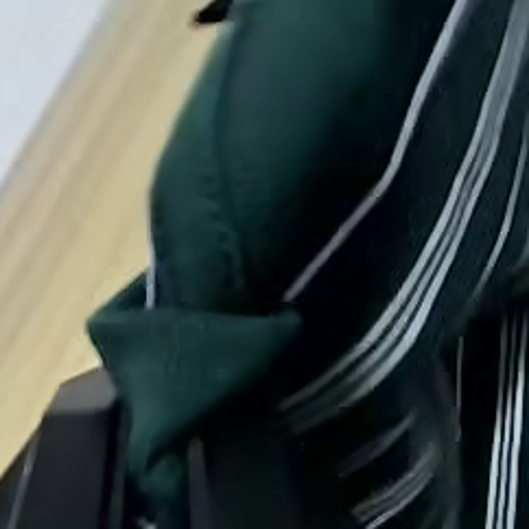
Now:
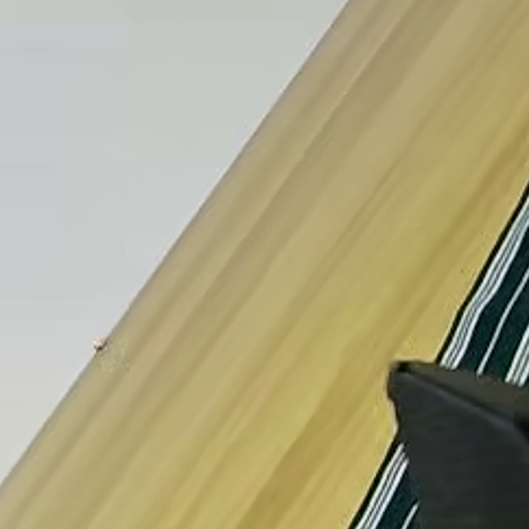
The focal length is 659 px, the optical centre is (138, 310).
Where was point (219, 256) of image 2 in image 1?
[60, 180]
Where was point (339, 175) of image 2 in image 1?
[160, 102]
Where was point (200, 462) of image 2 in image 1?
[60, 358]
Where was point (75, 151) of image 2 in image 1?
out of view
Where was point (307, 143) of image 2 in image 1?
[130, 70]
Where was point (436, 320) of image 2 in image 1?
hidden
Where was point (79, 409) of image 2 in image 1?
out of view
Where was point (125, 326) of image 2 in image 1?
out of view
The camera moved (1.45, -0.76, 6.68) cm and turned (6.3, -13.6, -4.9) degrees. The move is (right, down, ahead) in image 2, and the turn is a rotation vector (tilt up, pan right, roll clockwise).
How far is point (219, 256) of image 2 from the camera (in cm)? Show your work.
Same point in image 1: (60, 180)
Lens distortion: small
Corrected for the turn = (60, 180) rotated by (-6.3, 13.6, 4.9) degrees = (225, 255)
Shift in x = 225 - 219 = 6 px, too small to triangulate
Depth ≈ 64.8 cm
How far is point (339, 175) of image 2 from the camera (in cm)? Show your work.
Same point in image 1: (160, 102)
Lens distortion: small
Corrected for the turn = (160, 102) rotated by (-6.3, 13.6, 4.9) degrees = (333, 182)
Shift in y = 182 - 175 = 7 px, too small to triangulate
Depth ≈ 54.2 cm
